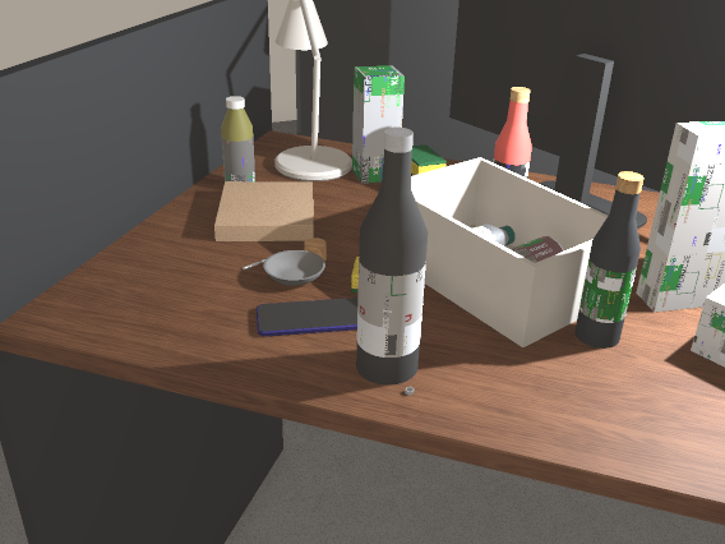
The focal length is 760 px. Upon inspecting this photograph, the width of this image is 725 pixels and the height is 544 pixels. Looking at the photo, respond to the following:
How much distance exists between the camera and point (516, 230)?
1.192 meters

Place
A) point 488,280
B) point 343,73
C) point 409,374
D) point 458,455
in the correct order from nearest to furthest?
point 458,455, point 409,374, point 488,280, point 343,73

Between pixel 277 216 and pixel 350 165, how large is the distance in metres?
0.282

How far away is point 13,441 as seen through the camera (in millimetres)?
1065

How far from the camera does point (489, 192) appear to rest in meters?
1.217

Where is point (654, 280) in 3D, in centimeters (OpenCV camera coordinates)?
(41.2, 1.2, 104.3)

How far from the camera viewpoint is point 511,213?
46.86 inches

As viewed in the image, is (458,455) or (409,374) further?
(409,374)

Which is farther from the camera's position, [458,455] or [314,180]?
[314,180]

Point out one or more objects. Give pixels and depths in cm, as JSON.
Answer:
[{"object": "bottle", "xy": [392, 271], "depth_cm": 82.3}]

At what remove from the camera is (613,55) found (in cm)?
116.2

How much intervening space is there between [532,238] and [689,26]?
1.256ft

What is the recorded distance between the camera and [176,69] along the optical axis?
1261 millimetres

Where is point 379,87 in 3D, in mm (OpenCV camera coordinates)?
(30, -324, 1326)

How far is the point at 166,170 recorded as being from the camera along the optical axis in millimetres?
1290

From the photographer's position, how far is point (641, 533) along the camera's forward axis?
1866 millimetres

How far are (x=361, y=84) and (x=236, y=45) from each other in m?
0.271

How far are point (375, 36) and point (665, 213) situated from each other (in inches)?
34.43
